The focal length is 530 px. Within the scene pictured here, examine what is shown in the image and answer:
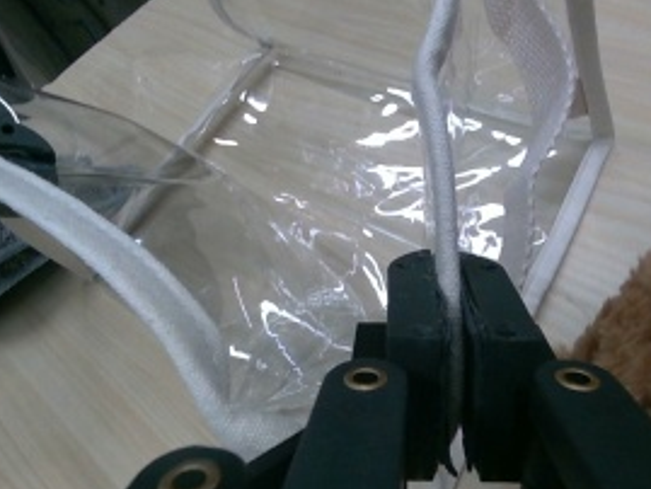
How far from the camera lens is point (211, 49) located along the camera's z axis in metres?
0.431

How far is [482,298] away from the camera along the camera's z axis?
3.32 inches

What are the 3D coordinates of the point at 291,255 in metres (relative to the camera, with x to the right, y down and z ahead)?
(-0.017, 0.006, 0.292)

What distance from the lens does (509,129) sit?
29.2 cm

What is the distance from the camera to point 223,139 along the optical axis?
1.206 feet

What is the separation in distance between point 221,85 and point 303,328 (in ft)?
0.709

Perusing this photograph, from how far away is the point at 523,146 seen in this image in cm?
28.3

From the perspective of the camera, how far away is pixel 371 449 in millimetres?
57

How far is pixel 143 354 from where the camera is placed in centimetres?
29.1

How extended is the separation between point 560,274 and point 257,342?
0.502 feet

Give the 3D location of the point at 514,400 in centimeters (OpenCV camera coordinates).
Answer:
(2.8, 2.3, 7.4)

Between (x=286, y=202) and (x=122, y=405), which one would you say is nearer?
(x=122, y=405)

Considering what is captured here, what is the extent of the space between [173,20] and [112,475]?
14.53 inches

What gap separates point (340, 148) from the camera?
1.075 feet

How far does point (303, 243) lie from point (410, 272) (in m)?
0.201

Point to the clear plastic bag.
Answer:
(417, 199)

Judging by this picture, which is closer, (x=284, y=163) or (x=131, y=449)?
(x=131, y=449)

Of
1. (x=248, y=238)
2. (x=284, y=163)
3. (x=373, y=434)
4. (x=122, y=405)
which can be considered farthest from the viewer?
(x=284, y=163)
